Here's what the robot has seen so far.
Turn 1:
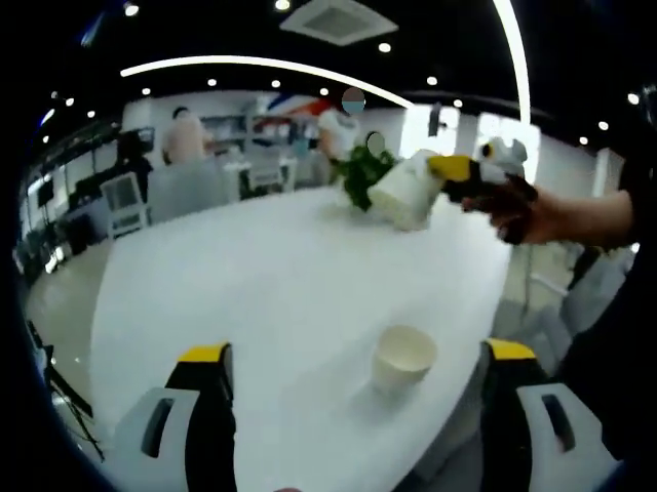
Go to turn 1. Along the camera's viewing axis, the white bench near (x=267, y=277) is 509 mm out.
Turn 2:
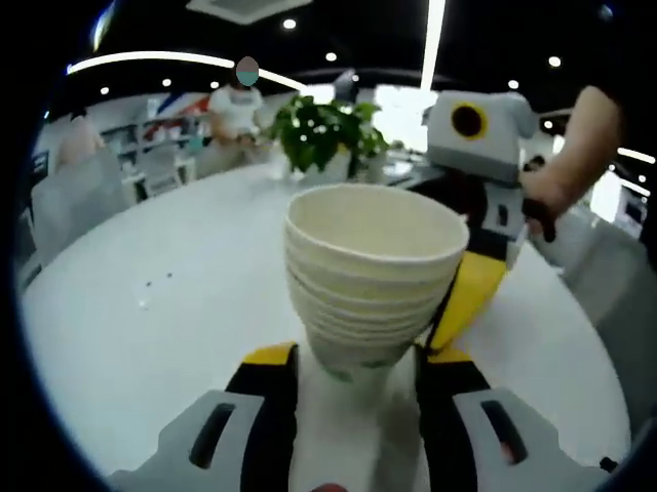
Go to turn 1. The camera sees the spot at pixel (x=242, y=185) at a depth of 2526 mm.
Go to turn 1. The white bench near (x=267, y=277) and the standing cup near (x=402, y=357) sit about 391 mm from each other.
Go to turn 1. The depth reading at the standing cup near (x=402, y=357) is 227 mm.
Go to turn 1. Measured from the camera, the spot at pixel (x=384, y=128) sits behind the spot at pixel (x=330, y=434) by 5112 mm.
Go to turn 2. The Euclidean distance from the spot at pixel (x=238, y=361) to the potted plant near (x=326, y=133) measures 558 mm.
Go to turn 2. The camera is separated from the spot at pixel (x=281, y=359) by 89 mm.
